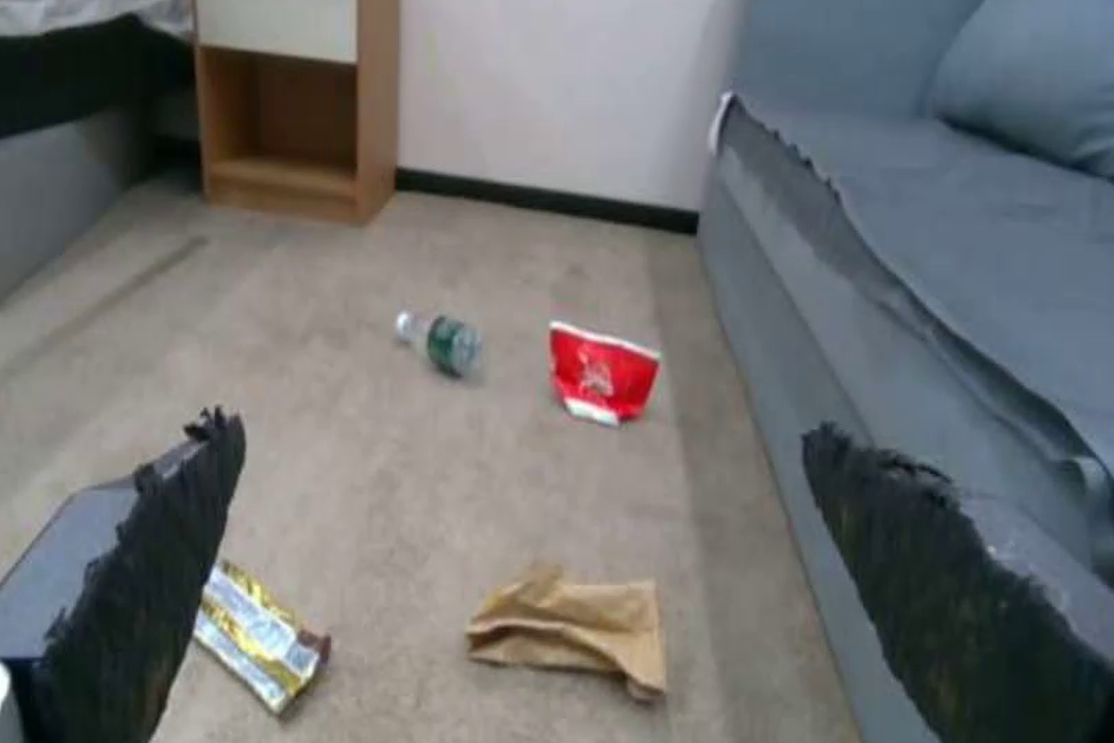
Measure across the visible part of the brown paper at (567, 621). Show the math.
Actual span ≈ 16.3 cm
Opposite edges: (485, 602), (663, 644)
Span in pixels = sqrt((663 - 485)^2 + (644 - 602)^2) = 183 px
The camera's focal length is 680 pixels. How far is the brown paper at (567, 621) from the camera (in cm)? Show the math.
Distance from the camera = focal length * actual span / span in pixels = 680 * 16.3 / 183 = 60.6 cm
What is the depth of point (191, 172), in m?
1.821
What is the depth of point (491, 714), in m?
0.588
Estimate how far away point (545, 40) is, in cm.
168.2
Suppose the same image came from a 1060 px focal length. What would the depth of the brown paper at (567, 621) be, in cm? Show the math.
Distance from the camera = focal length * actual span / span in pixels = 1060 * 16.3 / 183 = 94.4 cm
